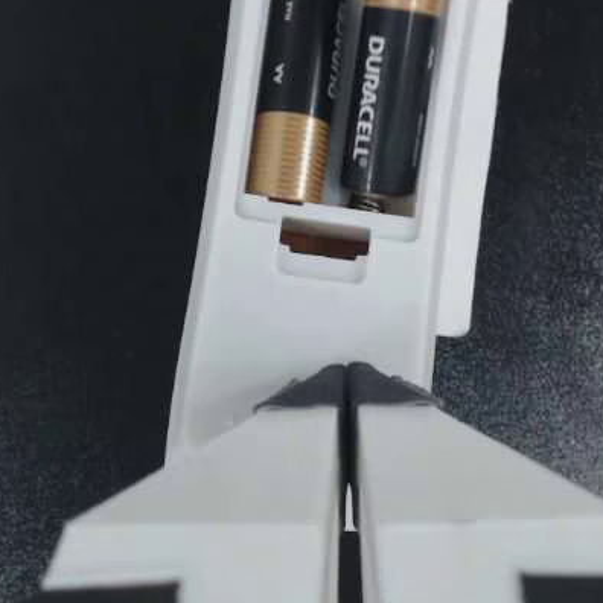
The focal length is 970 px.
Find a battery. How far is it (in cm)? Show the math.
Pixel: (308, 12)
Opposite edges: (259, 85), (337, 95)
Size in the image = √((337 - 259)² + (95 - 85)²) = 79 px
Actual size ≈ 1.4 cm
Depth = focal length · actual size / size in the image = 970 · 1.4 / 79 = 17.2 cm
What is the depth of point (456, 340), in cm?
19.2
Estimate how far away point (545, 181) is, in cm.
19.4
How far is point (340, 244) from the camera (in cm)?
16.5
